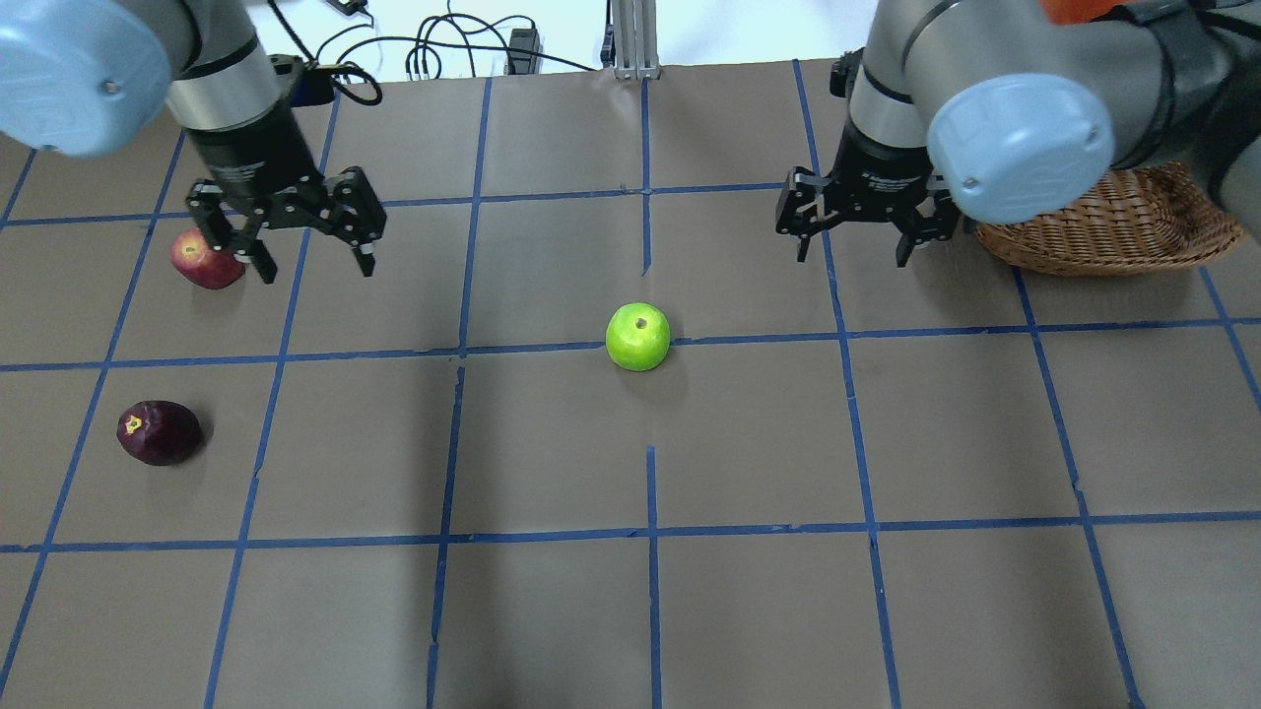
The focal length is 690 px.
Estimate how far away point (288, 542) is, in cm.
80.3
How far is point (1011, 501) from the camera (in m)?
0.777
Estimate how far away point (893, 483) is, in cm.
79.6
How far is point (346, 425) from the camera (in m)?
0.861
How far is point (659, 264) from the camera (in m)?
0.937
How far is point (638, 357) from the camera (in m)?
0.830
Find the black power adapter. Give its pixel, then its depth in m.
(527, 39), 1.195 m
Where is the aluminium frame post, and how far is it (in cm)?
(633, 22), 97.4 cm
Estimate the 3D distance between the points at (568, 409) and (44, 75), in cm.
60.2
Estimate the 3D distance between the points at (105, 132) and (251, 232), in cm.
23.4
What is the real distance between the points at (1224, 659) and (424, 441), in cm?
89.9
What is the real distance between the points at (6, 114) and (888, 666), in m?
0.817
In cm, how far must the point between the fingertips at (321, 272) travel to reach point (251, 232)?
7.3
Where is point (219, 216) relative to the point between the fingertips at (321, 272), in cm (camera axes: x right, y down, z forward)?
-6.3, -4.1, -5.4
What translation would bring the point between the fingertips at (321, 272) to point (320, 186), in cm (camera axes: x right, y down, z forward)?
3.6, -6.0, -8.1
